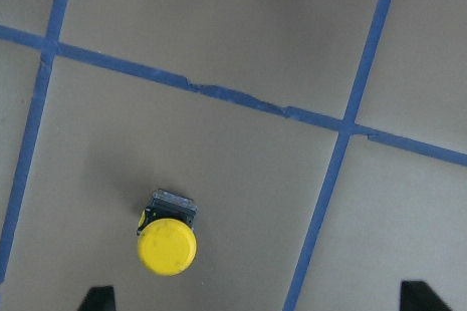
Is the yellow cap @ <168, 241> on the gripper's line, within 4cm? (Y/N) N.
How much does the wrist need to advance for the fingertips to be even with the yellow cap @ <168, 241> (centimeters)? 13.7cm.
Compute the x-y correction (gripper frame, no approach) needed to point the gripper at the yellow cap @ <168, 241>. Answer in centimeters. Left: 4.6cm; down: 3.2cm.
